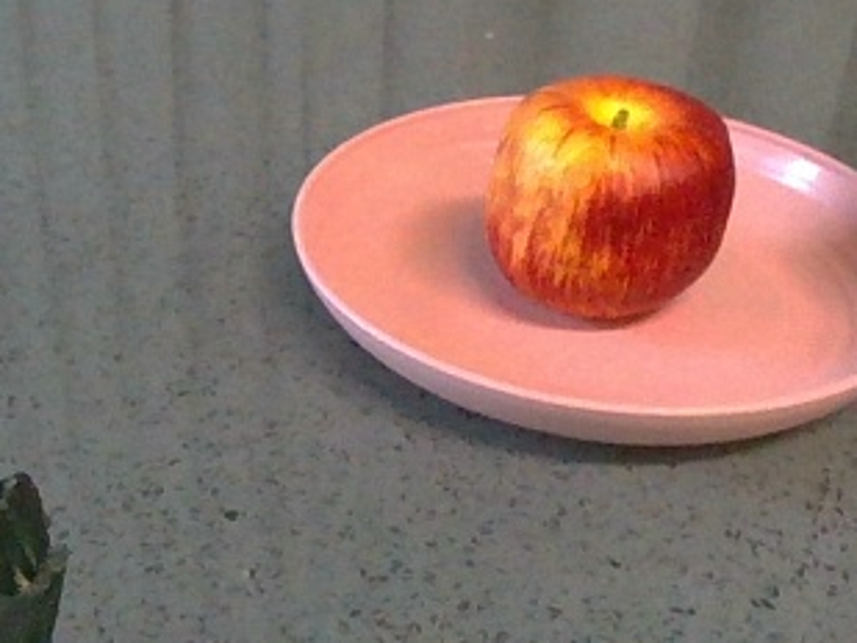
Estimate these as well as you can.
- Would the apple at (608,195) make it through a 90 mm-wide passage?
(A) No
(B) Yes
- B
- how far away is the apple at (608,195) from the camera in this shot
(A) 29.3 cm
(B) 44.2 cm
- A
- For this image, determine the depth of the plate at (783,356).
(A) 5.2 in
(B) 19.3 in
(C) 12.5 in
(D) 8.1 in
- C
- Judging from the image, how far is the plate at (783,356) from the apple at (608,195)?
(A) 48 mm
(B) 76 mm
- B
